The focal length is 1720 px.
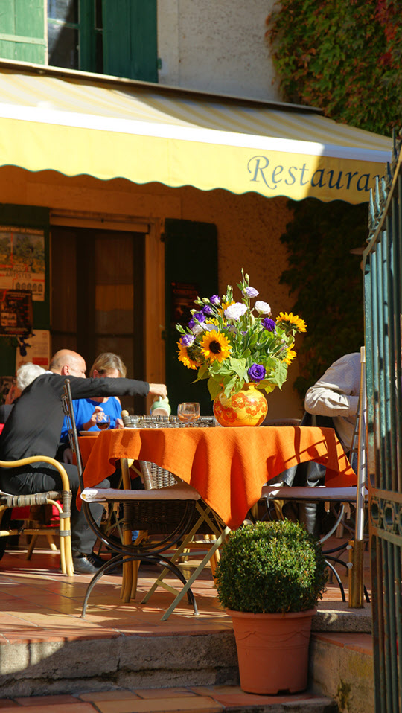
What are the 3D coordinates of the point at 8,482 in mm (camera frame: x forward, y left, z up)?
(9930, 1111, -729)

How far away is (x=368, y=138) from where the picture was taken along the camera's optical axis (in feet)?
44.4

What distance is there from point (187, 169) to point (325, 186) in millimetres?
1249

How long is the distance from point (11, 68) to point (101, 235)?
242 cm

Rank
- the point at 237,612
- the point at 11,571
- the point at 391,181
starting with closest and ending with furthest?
the point at 391,181
the point at 237,612
the point at 11,571

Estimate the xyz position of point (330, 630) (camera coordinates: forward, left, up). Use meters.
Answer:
(6.37, -0.48, -1.01)

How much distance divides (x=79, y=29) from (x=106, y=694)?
1108 centimetres

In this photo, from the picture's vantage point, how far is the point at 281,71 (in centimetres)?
1719

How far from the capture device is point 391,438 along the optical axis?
4.60m

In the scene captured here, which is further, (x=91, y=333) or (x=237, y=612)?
(x=91, y=333)

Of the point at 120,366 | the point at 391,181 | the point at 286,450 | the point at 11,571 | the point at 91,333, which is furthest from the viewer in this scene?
the point at 91,333

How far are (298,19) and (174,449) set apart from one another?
1070 centimetres

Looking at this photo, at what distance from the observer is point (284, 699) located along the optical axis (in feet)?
19.4

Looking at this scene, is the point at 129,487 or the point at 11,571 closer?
the point at 129,487

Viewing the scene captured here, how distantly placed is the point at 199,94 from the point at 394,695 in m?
11.4

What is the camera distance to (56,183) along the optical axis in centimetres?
1562

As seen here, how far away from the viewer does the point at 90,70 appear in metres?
16.3

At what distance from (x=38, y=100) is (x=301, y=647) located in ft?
19.6

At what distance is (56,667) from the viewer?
6094 millimetres

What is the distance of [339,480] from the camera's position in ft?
26.2

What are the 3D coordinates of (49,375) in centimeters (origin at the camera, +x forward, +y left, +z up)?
(1044, 92, -12)

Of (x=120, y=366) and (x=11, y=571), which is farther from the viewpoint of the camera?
(x=120, y=366)

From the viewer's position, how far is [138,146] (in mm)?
10156
